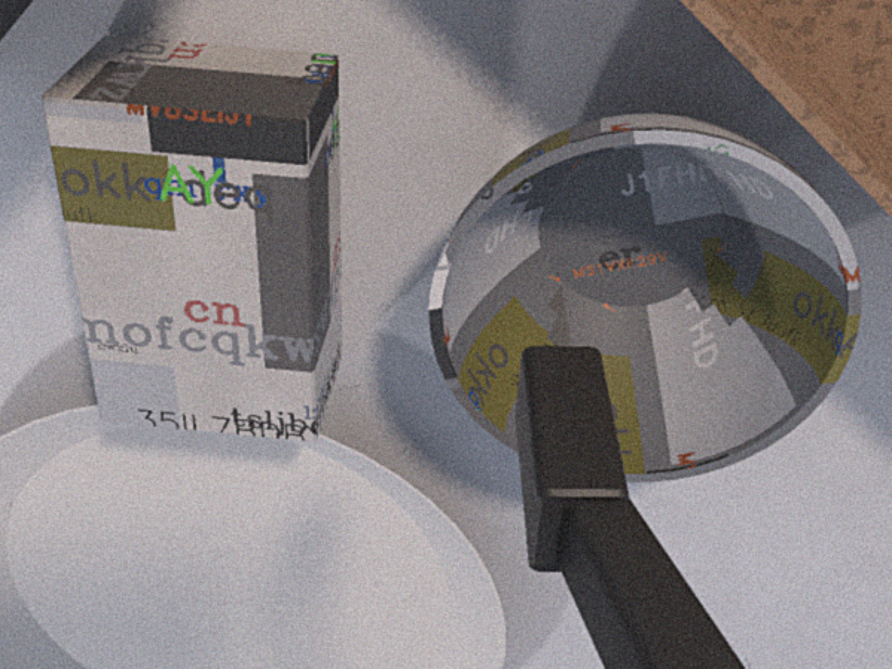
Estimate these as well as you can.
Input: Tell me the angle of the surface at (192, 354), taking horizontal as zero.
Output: 0°
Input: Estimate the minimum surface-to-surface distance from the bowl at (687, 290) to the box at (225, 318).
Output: 3 cm
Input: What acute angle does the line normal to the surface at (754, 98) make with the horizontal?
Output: 90°
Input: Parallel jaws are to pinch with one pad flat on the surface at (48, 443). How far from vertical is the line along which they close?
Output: 36°
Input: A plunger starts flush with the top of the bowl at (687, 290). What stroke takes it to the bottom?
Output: 4 cm
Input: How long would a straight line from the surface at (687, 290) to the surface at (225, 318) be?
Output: 12 cm
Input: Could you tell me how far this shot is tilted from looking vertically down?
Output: 36°
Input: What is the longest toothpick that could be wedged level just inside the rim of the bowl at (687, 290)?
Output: 9 cm
